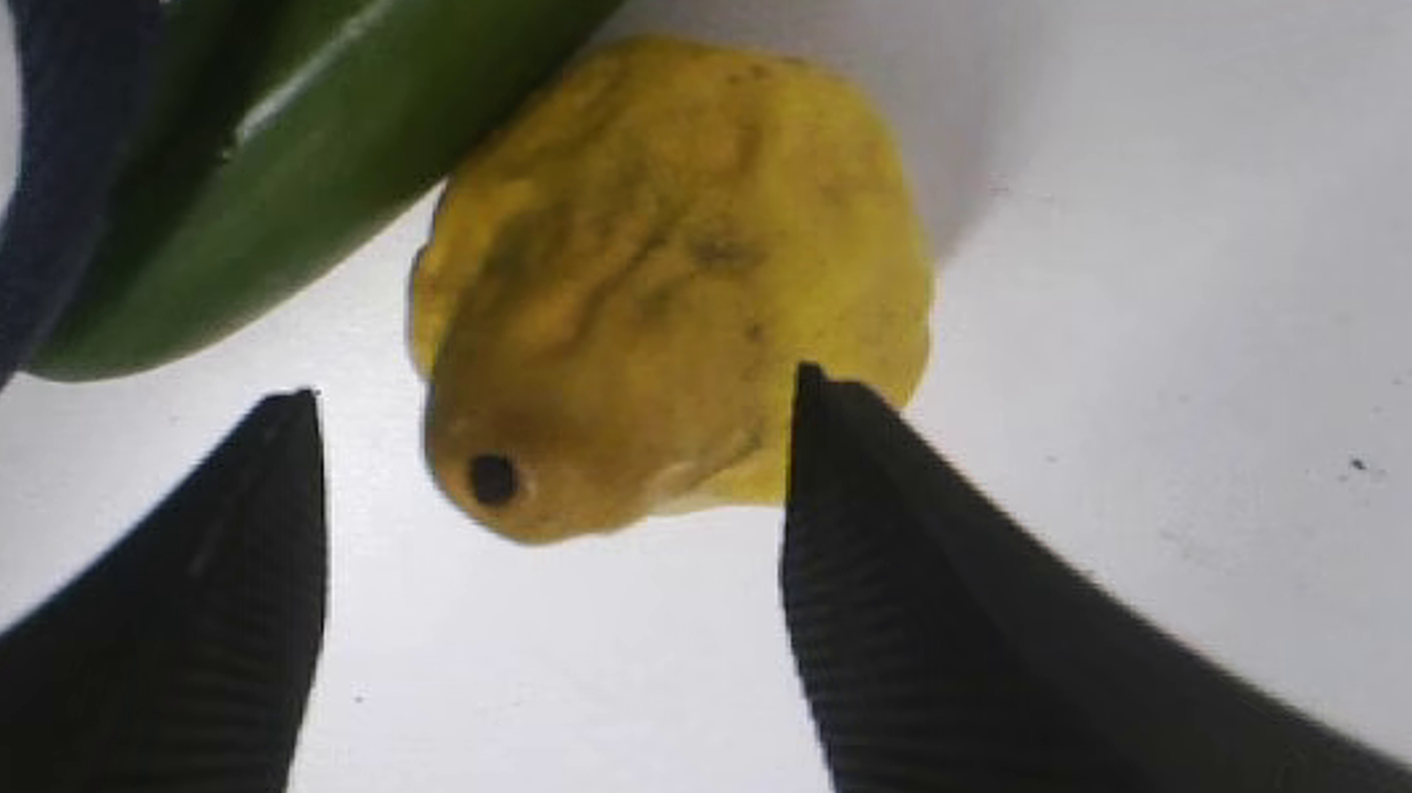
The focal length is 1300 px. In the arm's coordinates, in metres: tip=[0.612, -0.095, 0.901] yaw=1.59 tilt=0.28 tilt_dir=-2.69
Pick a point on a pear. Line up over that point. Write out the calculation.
Pear: pixel (686, 287)
Where the gripper would land: (574, 413)
Error right in the image ≈ 0.012 m
Error up in the image ≈ 0.012 m
Image right, in the arm's axes = (cos(yaw), sin(yaw)) = (cos(1.59), sin(1.59)) = (-0.019, 1.000)
Image up, in the arm's axes = (-sin(yaw), cos(yaw)) = (-1.000, -0.019)
Move = error right × image right + error up × image up = 0.012 × (-0.019, 1.000) + 0.012 × (-1.000, -0.019) = (-0.012, 0.012) m
Target = tip + move = (0.612, -0.095) + (-0.012, 0.012) = (0.600, -0.083) m
Distance to move = √((-0.012)² + 0.012²) = 0.017 m
Lined up before moving (within 0.02 m)? 0.017 < 0.02, so yes
